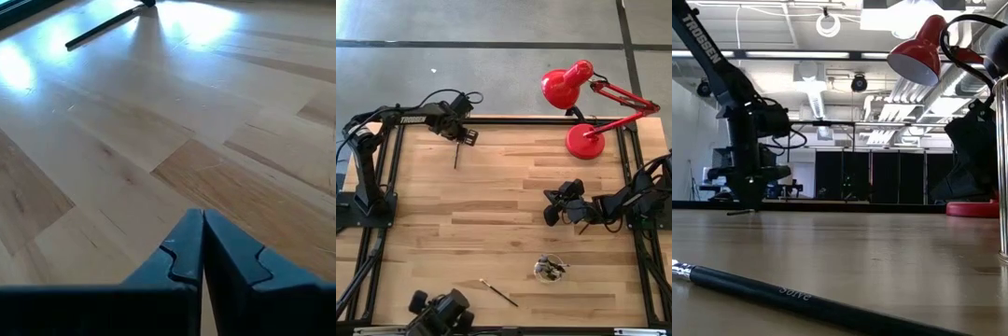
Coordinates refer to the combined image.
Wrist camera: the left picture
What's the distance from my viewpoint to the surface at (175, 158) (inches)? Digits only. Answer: 7.6
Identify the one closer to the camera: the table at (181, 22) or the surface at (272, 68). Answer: surface at (272, 68)
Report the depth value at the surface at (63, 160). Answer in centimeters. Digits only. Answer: 21.7
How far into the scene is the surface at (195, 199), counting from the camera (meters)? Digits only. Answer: 0.166
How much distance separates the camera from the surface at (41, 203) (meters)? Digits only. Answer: 0.192
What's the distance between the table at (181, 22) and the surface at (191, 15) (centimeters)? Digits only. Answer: 2.1
